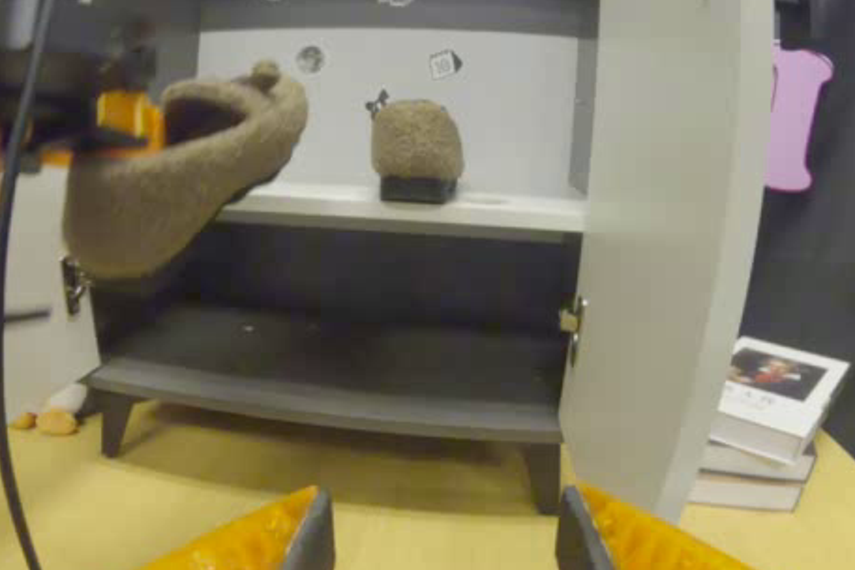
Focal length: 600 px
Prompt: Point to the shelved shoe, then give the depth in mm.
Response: x=417, y=145, 448 mm

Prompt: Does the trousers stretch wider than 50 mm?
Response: not found

